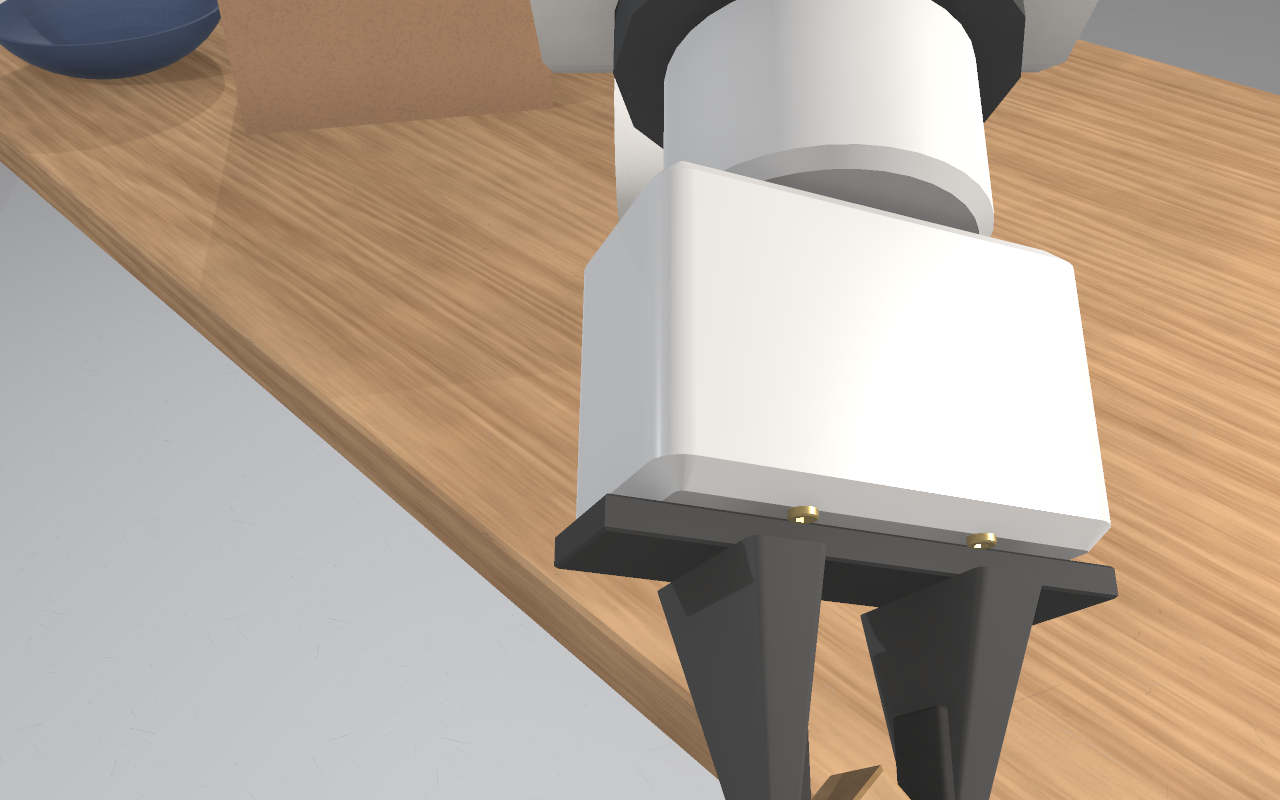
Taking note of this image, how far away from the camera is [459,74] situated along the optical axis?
2.647 feet

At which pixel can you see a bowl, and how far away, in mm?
(105, 27), 950 mm

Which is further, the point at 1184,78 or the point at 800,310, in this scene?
the point at 1184,78

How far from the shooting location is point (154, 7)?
3.149 ft

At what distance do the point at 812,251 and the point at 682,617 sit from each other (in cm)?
6.6

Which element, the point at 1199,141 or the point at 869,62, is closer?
the point at 869,62

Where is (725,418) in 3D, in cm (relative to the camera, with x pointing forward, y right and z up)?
(19.2, 1.3, -0.3)

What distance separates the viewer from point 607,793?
1311mm

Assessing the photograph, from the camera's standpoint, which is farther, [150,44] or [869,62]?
[150,44]

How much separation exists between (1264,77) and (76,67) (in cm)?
282.3

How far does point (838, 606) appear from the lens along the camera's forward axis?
0.450 meters

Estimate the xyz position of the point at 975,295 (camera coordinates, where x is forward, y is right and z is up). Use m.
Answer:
(0.222, 0.060, 0.019)

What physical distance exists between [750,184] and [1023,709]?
0.265 m

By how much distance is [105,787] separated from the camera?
4.355 feet

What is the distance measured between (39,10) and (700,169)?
888 millimetres

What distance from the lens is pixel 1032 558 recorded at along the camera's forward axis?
217 millimetres

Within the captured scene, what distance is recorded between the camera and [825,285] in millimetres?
209

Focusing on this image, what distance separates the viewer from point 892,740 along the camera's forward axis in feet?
0.716
